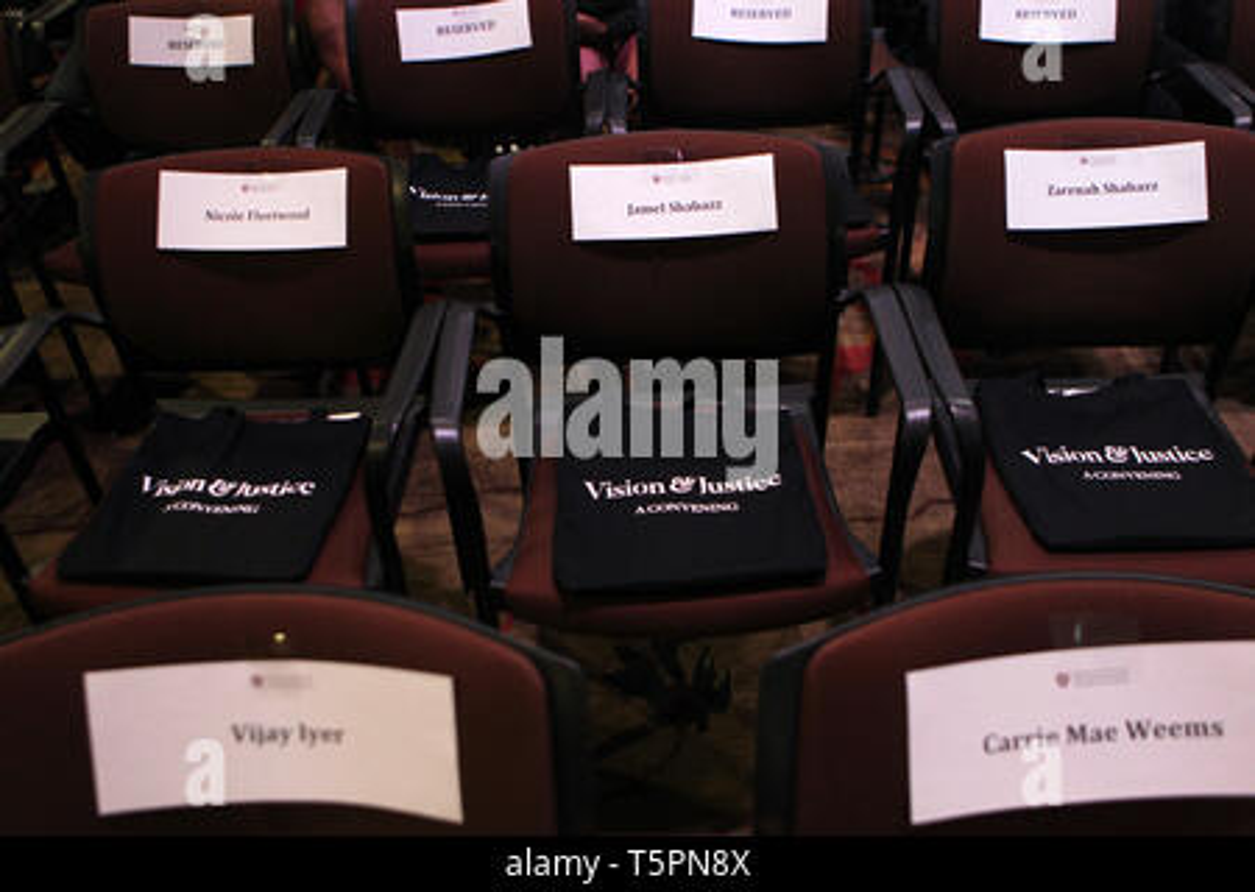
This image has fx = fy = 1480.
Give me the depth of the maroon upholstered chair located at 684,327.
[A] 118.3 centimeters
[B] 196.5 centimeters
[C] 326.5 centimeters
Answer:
[B]
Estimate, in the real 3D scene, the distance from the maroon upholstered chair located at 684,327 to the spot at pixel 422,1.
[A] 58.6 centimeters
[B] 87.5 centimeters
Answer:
[B]
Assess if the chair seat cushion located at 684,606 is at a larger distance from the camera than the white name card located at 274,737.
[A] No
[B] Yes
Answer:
[B]
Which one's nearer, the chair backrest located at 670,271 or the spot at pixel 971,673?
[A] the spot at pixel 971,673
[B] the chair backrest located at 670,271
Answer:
[A]
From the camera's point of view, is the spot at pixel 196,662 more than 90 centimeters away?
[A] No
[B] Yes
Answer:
[B]
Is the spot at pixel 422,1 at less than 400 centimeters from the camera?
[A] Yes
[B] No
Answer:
[A]
